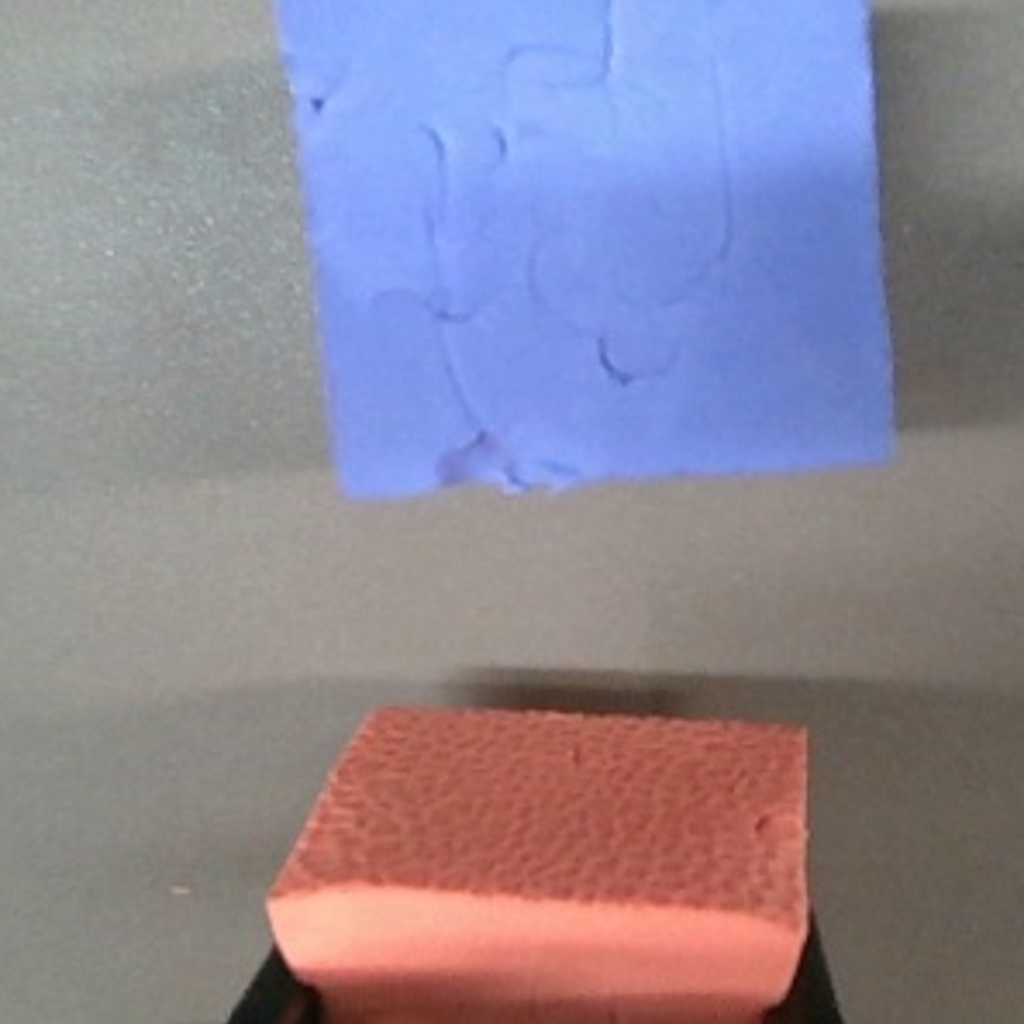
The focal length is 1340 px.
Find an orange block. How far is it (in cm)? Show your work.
Location: (539, 915)
Endpoints: (325, 1020), (760, 1020)
Size in the image = 760 - 325 = 435 px
Physical size ≈ 4.4 cm
Distance from the camera = focal length × physical size / size in the image = 1340 × 4.4 / 435 = 13.6 cm
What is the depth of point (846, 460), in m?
0.143
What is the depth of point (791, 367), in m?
0.141
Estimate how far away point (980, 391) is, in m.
0.199
